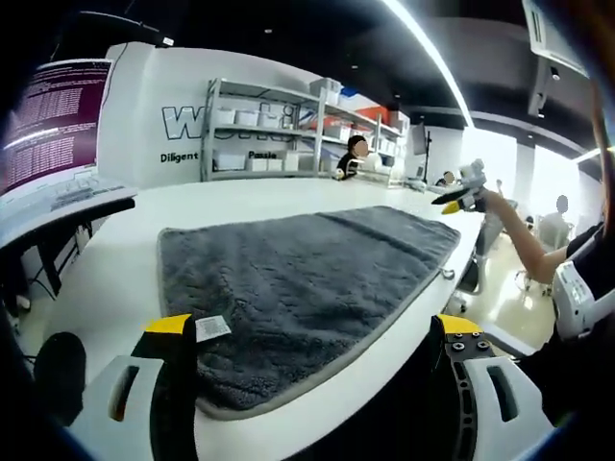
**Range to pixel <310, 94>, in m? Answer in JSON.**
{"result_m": 2.79}

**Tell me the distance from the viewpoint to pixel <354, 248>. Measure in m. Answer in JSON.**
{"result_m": 0.33}

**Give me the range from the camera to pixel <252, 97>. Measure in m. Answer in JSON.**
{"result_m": 2.41}

